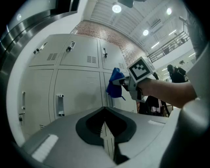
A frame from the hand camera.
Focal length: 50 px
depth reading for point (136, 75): 0.15 meters
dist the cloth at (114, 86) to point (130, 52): 3.38 meters
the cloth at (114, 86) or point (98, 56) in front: the cloth at (114, 86)
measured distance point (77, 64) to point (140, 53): 5.01 meters
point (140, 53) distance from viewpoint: 3.32 meters
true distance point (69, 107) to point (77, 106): 0.04 meters
